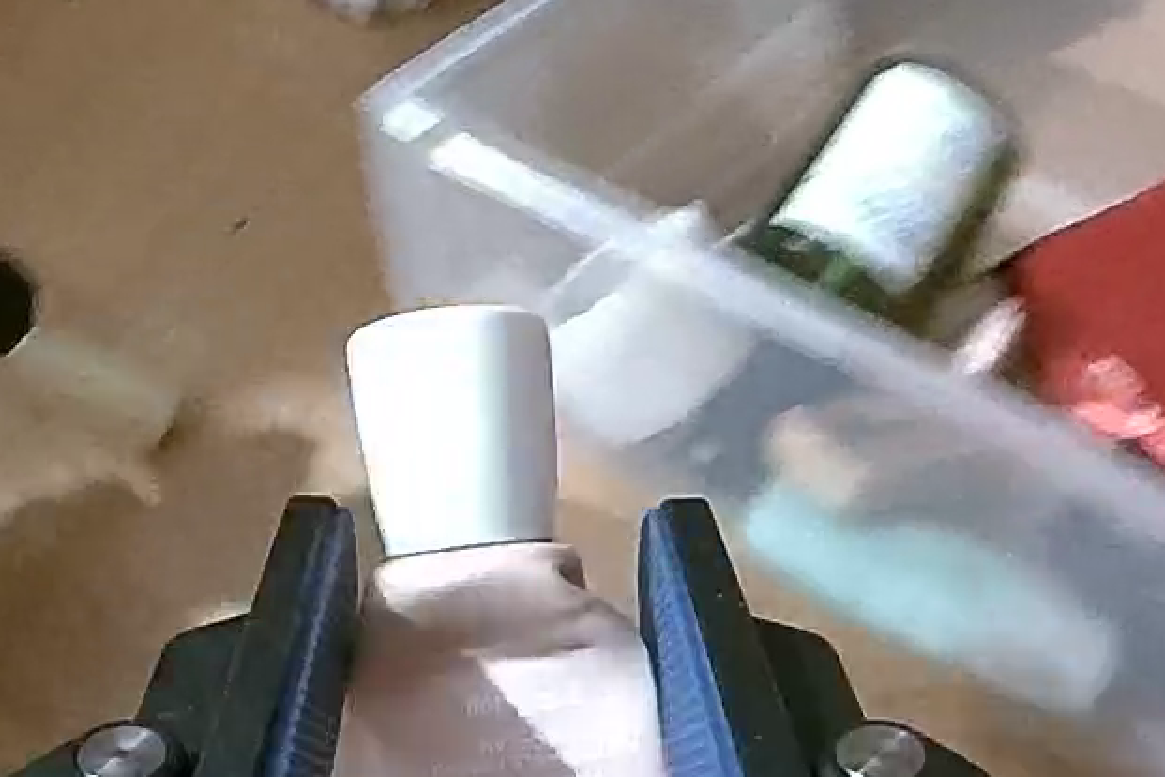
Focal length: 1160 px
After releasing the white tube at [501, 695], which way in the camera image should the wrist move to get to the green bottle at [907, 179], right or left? right
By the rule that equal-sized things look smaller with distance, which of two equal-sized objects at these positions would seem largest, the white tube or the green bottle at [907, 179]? the white tube
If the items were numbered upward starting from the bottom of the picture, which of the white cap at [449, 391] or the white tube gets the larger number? the white cap
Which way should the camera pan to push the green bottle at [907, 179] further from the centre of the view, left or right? left
